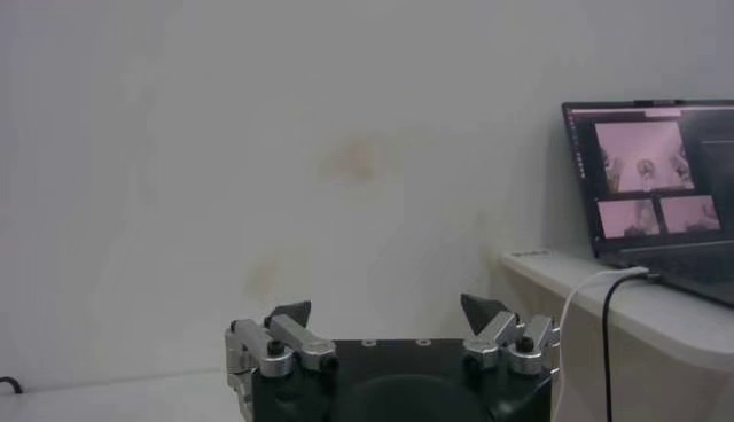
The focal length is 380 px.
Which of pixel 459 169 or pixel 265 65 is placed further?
pixel 459 169

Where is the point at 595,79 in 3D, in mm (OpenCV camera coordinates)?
(377, -231, 625)

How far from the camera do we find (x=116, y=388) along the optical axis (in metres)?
0.54

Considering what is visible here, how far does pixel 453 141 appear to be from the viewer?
0.60 meters

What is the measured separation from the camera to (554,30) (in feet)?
1.98

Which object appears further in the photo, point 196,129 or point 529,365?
point 196,129

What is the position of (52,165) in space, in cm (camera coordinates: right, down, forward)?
(-44.0, -7.3, 51.8)

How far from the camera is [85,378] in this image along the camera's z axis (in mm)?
562

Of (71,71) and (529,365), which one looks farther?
(71,71)

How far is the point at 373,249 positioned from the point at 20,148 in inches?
20.14

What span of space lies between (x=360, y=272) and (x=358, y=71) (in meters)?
0.31

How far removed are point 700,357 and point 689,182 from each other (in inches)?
16.19

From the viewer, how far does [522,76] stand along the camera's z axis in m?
0.60

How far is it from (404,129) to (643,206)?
0.38 metres

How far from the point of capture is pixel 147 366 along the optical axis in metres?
0.57

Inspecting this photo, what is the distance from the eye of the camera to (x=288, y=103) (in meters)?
0.55

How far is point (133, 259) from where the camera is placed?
54.9 cm
